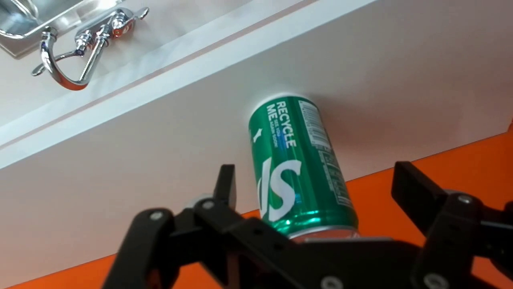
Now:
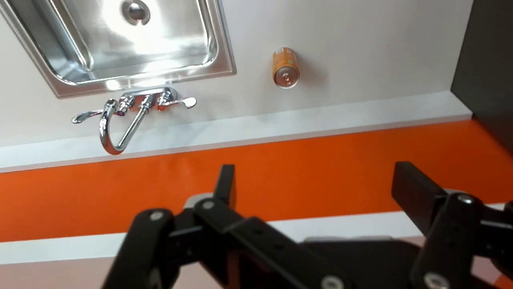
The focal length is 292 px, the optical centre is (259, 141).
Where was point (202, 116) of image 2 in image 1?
[171, 33]
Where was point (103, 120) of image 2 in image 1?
[44, 53]
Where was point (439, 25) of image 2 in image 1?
out of view
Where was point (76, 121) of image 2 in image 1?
[36, 73]
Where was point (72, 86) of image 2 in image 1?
[21, 39]
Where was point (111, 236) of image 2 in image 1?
[28, 138]
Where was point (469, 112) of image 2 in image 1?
out of view
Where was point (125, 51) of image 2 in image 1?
out of view
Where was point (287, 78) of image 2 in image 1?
out of view
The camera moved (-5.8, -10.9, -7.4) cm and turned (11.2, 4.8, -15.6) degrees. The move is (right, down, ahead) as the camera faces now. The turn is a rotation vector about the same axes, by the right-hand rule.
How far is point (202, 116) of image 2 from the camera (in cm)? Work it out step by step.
Same point in image 1: (171, 33)
Lens distortion: small
With the camera's turn undone = (171, 33) rotated by (-11.2, -4.8, 15.6) degrees = (174, 70)
Parallax in y = 70 − 116 = -46 px
Pixels from centre = 70 − 141 = -71 px
Depth = (focal length × move down − pixels from centre × move ahead) / parallax = (292 × (-10.9) − (-71) × (-7.4)) / (-46) = (-3182.8 − 525.4) / (-46) = -3708.2 / (-46) = 80.6 cm
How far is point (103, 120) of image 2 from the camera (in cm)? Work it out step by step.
Same point in image 1: (44, 53)
Lens distortion: small
With the camera's turn undone = (44, 53) rotated by (-11.2, -4.8, 15.6) degrees = (43, 51)
Parallax in y = 51 − 120 = -69 px
Pixels from centre = 51 − 141 = -90 px
Depth = (focal length × move down − pixels from centre × move ahead) / parallax = (292 × (-10.9) − (-90) × (-7.4)) / (-69) = (-3182.8 − 666) / (-69) = -3848.8 / (-69) = 55.8 cm
